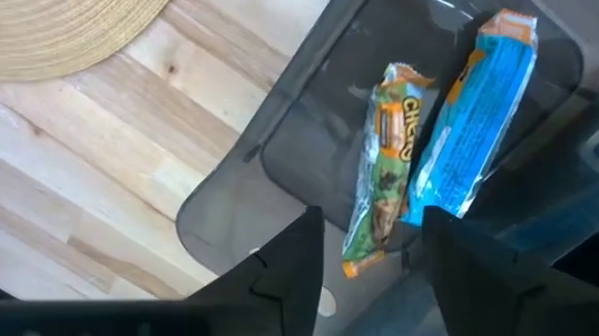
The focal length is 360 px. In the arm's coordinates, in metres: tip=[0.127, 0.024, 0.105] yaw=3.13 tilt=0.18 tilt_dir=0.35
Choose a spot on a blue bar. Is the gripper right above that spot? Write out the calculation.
Blue bar: at (471, 122)
Spot straight below the gripper: (393, 135)
Offset right in the image ≈ 0.037 m
Offset up in the image ≈ 0.007 m
Image right, in the arm's axes = (cos(yaw), sin(yaw)) = (cos(3.13), sin(3.13)) = (-1.000, 0.012)
Image up, in the arm's axes = (-sin(yaw), cos(yaw)) = (-0.012, -1.000)
Move = offset right * image right + offset up * image up = 0.037 * (-1.000, 0.012) + 0.007 * (-0.012, -1.000) = (-0.037, -0.007) m
Target = tip + move = (0.127, 0.024) + (-0.037, -0.007) = (0.090, 0.017) m
Distance to move = sqrt((-0.037)^2 + (-0.007)^2) = 0.038 m
Lined up (within 0.02 m)? 0.038 >= 0.02, so no
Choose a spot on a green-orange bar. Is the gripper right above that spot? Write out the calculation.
Green-orange bar: at (382, 177)
Spot straight below the gripper: (393, 135)
Offset right in the image ≈ -0.006 m
Offset up in the image ≈ -0.025 m
Image right, in the arm's axes = (cos(yaw), sin(yaw)) = (cos(3.13), sin(3.13)) = (-1.000, 0.012)
Image up, in the arm's axes = (-sin(yaw), cos(yaw)) = (-0.012, -1.000)
Move = offset right * image right + offset up * image up = -0.006 * (-1.000, 0.012) + (-0.025) * (-0.012, -1.000) = (0.006, 0.025) m
Target = tip + move = (0.127, 0.024) + (0.006, 0.025) = (0.133, 0.049) m
Distance to move = sqrt(0.006^2 + 0.025^2) = 0.026 m
Lined up (within 0.02 m)? 0.026 >= 0.02, so no
